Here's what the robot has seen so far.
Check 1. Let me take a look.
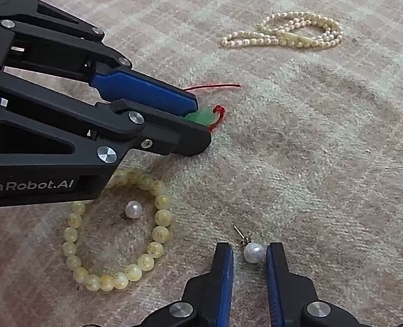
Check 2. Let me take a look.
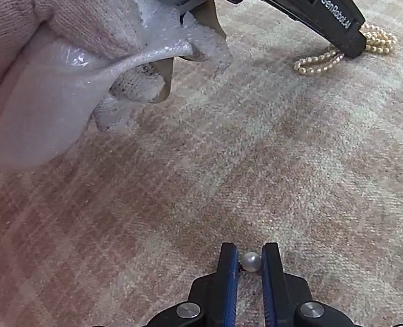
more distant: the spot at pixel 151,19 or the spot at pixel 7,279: spot at pixel 7,279
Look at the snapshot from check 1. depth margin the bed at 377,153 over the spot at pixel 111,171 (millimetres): 37
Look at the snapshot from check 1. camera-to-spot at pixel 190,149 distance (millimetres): 147
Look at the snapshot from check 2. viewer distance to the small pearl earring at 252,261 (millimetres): 120
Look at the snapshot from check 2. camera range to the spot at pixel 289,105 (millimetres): 165
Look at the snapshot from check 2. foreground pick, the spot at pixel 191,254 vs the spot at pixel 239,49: spot at pixel 191,254
